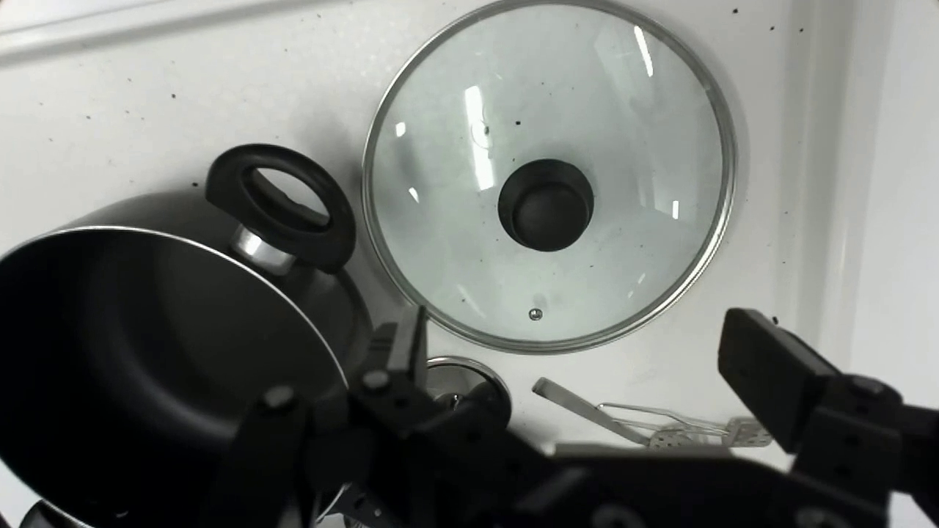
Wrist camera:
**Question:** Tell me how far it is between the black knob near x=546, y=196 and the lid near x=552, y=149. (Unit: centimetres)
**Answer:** 4.4 cm

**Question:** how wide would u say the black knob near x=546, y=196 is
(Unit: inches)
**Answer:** 2.5 in

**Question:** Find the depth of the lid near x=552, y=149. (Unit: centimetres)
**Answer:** 36.2 cm

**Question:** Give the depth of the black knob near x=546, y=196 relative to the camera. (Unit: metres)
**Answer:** 0.336 m

